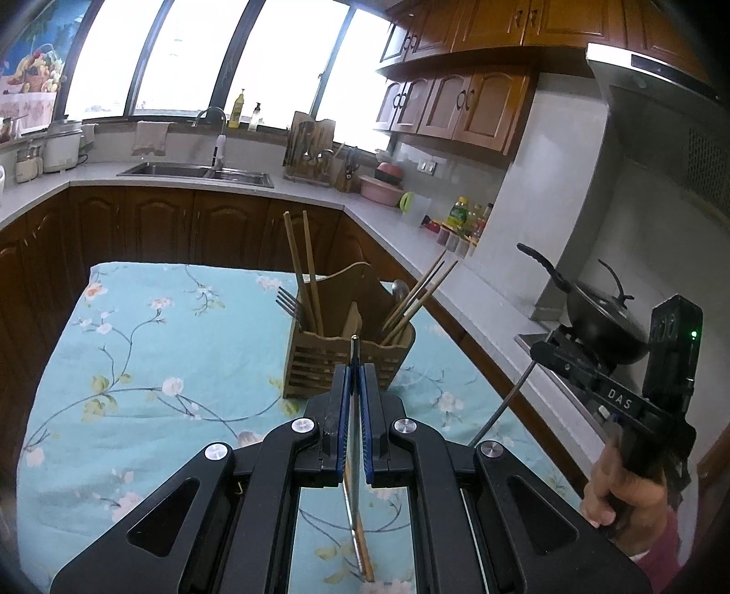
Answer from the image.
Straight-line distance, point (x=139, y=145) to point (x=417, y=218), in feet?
approximately 5.6 ft
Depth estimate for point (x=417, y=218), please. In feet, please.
approximately 4.4 ft
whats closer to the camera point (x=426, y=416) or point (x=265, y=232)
point (x=426, y=416)
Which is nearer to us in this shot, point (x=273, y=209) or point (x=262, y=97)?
point (x=273, y=209)
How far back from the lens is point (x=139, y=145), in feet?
approximately 3.7 ft
